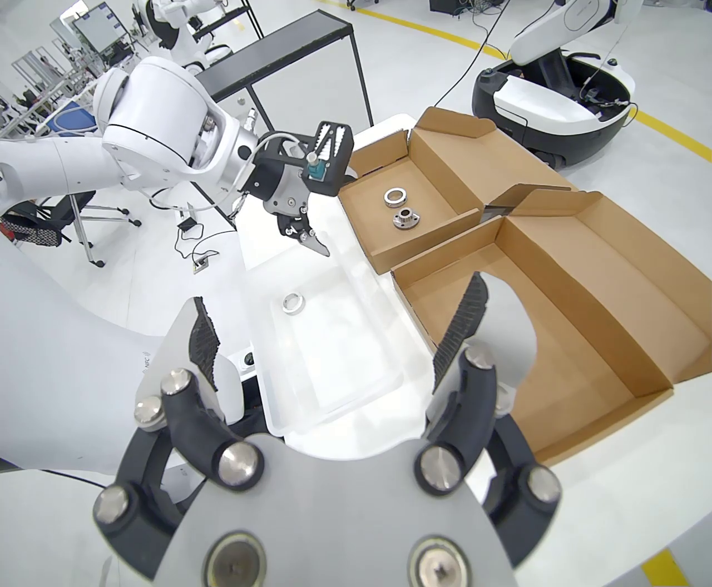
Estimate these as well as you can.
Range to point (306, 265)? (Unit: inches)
Approx. 23.6 in.

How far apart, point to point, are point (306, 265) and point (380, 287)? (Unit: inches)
Approx. 7.1 in.

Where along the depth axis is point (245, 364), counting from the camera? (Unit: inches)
Approx. 35.9 in.

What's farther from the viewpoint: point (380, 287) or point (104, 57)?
Point (104, 57).

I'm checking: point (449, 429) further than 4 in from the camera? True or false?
False.

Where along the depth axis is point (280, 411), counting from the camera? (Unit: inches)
Approx. 16.6 in.

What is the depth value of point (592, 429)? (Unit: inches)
Approx. 11.5 in.

